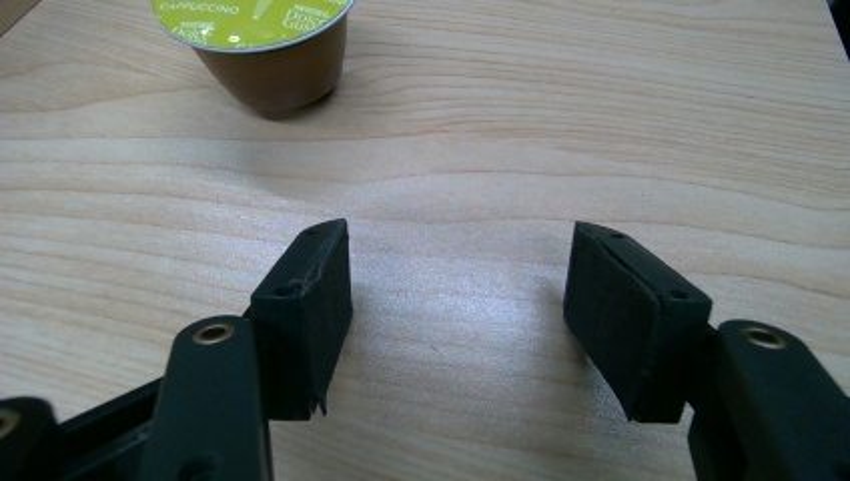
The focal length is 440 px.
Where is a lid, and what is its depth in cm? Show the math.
Position in the image: (229, 25)
Endpoints: (163, 26), (331, 26)
Size in the image = 331 - 163 = 168 px
Actual size ~ 4.1 cm
Distance = focal length * actual size / size in the image = 440 * 4.1 / 168 = 10.7 cm
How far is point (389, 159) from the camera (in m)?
0.131
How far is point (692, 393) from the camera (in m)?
0.067
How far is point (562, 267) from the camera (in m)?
0.114
